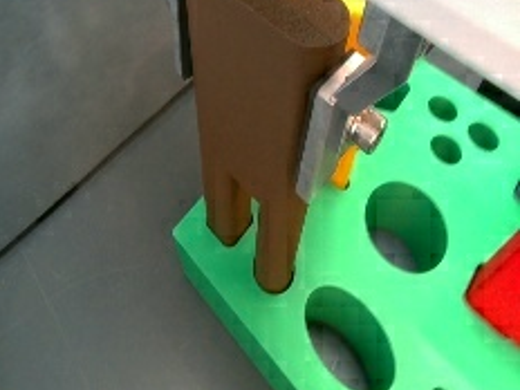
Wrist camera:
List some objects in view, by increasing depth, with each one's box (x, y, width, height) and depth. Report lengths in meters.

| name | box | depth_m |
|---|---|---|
| red block | [466, 231, 54, 114] | 0.188 |
| yellow block | [332, 146, 27, 45] | 0.234 |

